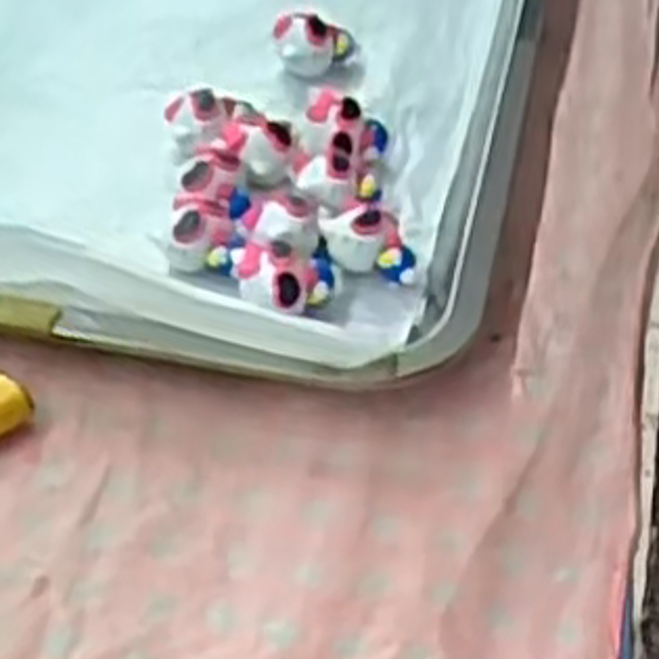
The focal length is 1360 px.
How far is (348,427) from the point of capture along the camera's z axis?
1.347 feet

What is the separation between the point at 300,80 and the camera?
0.53 meters

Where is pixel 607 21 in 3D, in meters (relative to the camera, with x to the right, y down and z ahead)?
(0.112, -0.123, 0.564)

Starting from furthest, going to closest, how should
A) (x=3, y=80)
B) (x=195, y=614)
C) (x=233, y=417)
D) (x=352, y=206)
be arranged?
(x=3, y=80) → (x=352, y=206) → (x=233, y=417) → (x=195, y=614)

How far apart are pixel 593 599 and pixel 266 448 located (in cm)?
10.5

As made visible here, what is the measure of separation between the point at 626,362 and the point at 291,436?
117 mm

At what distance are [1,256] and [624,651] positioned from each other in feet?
0.72

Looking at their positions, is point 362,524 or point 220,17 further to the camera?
point 220,17

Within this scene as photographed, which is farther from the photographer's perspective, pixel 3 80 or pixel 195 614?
pixel 3 80

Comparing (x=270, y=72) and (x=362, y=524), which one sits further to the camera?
(x=270, y=72)

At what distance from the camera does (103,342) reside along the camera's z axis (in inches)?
16.51

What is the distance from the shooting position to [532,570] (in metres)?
0.39

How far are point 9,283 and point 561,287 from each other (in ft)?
0.59

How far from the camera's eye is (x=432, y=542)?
38.5 centimetres

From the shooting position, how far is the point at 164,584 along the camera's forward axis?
1.216 ft

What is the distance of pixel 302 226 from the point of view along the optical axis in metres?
0.45

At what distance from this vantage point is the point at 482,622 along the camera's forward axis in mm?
368

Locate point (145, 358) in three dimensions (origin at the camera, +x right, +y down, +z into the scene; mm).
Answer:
(-56, 9, 417)

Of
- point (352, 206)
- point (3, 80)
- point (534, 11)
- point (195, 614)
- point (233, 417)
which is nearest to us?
point (195, 614)

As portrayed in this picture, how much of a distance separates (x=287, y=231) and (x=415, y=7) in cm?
16.2

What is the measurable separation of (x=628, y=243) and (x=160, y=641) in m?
0.22

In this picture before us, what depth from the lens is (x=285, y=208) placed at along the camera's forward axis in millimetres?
447

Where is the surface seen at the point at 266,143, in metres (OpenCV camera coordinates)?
(-0.022, -0.064, 0.480)
